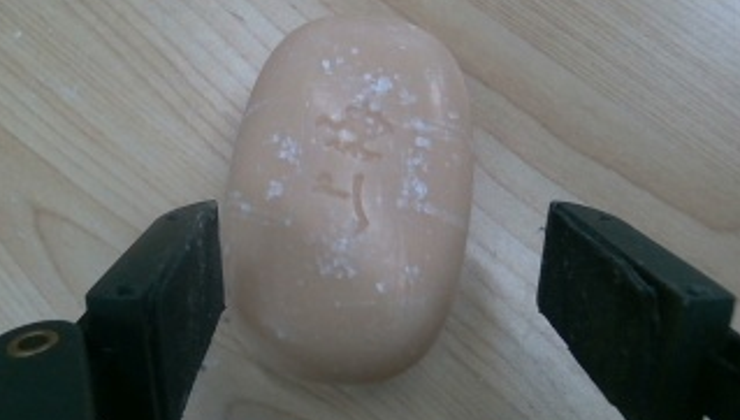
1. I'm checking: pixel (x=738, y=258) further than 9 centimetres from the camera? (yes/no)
Yes.
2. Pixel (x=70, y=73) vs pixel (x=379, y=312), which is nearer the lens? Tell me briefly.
pixel (x=379, y=312)
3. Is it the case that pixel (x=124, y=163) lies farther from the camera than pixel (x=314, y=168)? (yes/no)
Yes.
